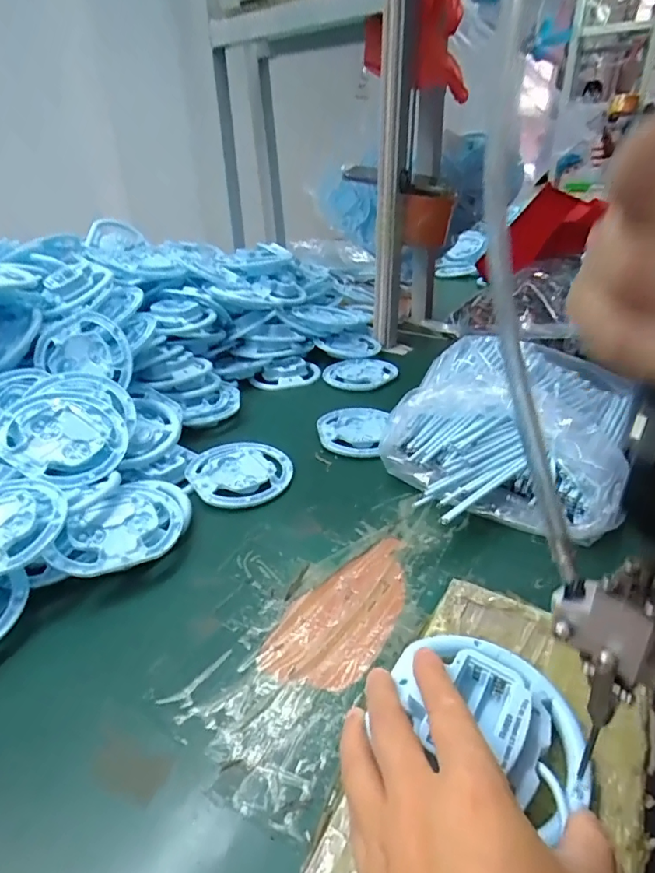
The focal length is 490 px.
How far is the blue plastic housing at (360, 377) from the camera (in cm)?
70.4
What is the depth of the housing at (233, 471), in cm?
50.1
